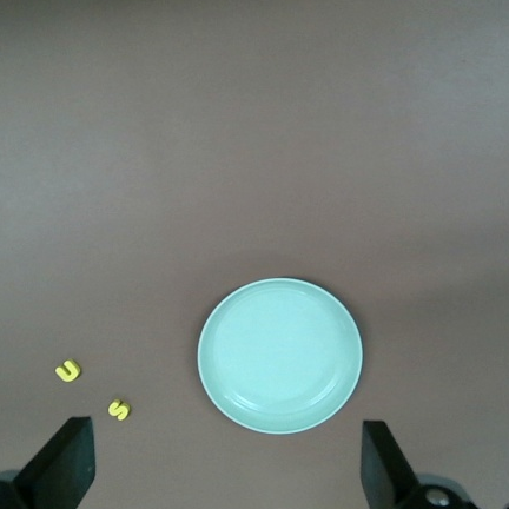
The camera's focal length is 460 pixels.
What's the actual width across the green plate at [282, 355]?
about 20 cm

